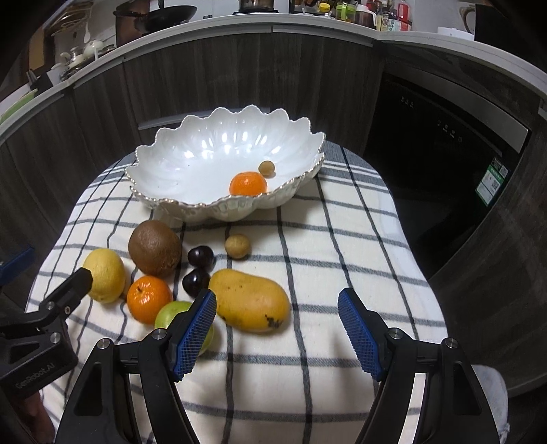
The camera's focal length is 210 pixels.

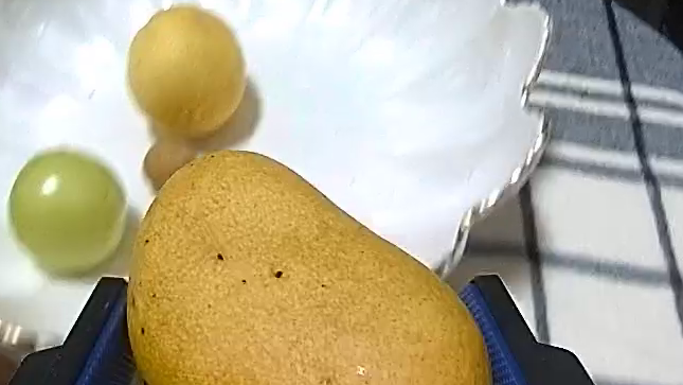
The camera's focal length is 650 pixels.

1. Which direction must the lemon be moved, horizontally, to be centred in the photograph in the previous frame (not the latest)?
Right
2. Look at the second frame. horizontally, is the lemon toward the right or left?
Left
